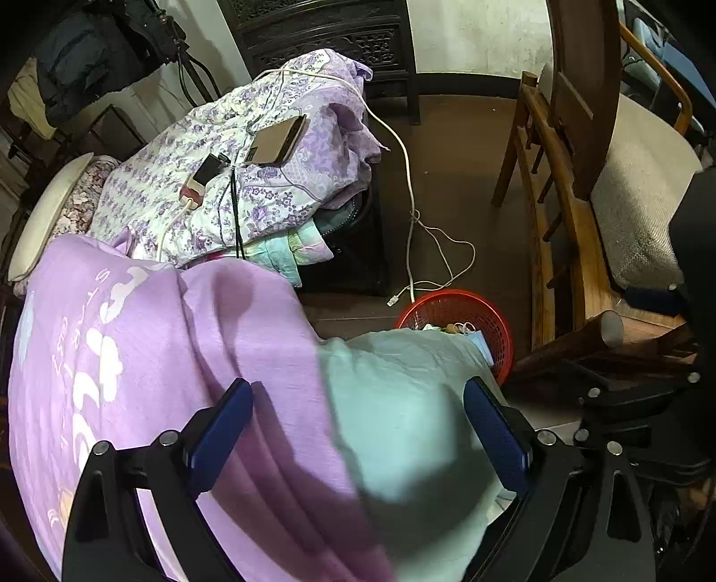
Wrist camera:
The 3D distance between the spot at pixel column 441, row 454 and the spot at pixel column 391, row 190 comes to 31.7 in.
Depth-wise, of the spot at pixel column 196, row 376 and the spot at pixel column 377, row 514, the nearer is the spot at pixel column 377, row 514.
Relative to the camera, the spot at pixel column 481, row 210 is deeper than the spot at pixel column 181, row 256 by 11.3 in.
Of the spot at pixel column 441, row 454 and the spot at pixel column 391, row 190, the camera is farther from the spot at pixel column 391, row 190.
